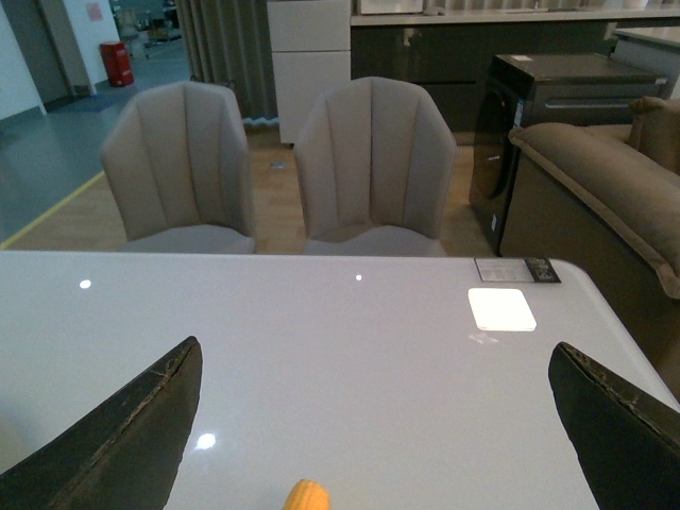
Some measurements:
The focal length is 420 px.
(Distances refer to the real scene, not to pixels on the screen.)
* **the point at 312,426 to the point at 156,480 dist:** 44.7 centimetres
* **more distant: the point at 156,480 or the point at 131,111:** the point at 131,111
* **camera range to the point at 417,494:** 43.1 centimetres
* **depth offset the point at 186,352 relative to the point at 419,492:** -34.0 centimetres
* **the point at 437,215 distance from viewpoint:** 118.2 centimetres
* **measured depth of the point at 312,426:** 49.9 centimetres
